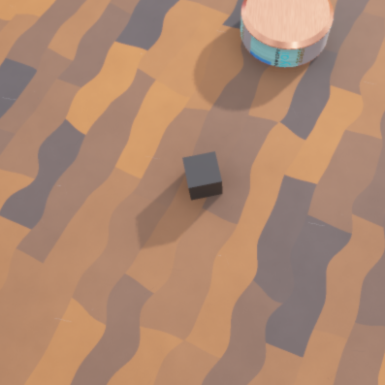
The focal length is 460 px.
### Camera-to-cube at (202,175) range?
~36.6 centimetres

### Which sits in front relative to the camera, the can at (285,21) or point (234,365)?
point (234,365)

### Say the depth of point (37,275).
~37.4 centimetres

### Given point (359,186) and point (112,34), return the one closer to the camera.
point (359,186)

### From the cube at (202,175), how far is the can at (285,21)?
~16.6 centimetres

